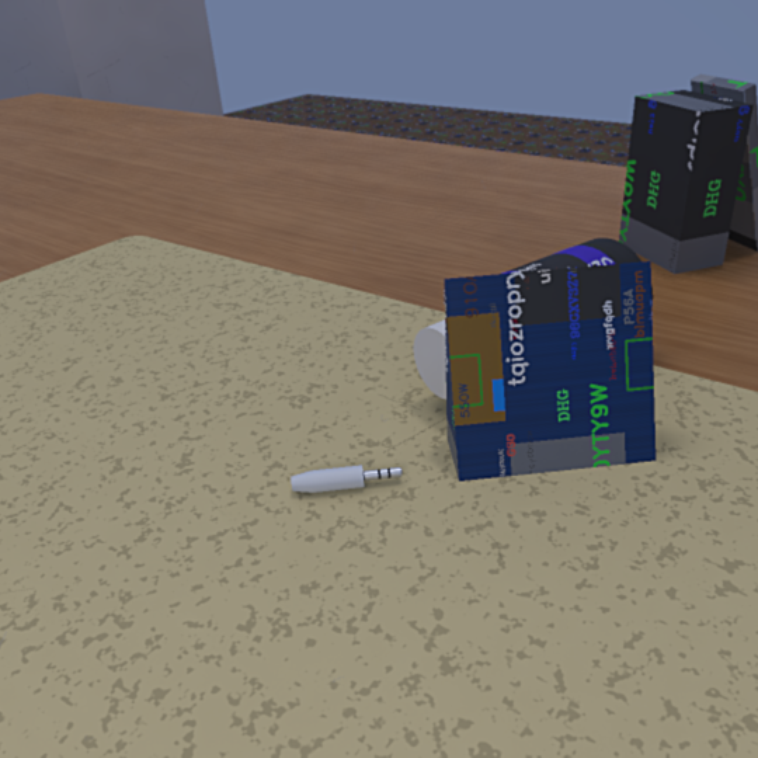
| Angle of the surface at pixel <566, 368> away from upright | 22 deg |
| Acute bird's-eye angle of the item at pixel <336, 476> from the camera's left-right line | 5 deg |
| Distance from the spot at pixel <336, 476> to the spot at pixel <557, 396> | 8.4 centimeters |
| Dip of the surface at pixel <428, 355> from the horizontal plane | 90 deg |
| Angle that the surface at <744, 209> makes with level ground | 71 deg |
